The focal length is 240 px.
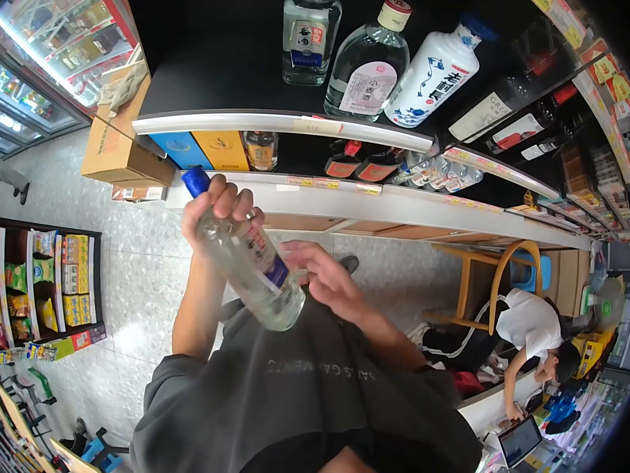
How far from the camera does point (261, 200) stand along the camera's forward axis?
0.688 metres

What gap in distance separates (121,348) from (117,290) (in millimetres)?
437

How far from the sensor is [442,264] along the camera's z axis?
5.207 ft

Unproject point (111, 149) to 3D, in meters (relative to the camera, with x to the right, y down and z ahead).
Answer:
(-0.471, -0.209, 0.389)

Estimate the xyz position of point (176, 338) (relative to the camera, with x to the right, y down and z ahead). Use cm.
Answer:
(-23.1, 17.5, 33.6)

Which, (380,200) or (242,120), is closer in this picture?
(242,120)

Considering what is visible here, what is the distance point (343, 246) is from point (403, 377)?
4.044 feet

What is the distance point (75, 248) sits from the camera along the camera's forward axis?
953 millimetres

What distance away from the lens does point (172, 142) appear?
42.4 cm

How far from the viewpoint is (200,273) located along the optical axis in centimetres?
31.4

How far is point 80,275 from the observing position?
97.3 centimetres

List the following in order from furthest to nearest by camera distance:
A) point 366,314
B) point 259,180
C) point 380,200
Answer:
point 380,200 → point 259,180 → point 366,314

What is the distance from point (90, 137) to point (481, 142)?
0.909 m

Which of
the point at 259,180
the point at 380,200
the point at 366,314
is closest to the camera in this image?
the point at 366,314

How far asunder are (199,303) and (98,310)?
5.221 ft

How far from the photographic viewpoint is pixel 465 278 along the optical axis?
119.2 cm

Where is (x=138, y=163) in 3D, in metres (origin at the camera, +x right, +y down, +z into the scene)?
(-0.399, -0.171, 0.426)

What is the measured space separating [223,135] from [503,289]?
1356 millimetres

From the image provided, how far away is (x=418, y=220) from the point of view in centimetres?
79.0

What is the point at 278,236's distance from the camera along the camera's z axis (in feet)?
4.804

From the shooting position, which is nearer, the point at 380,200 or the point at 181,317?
the point at 181,317

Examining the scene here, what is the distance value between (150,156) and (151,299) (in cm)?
119.5
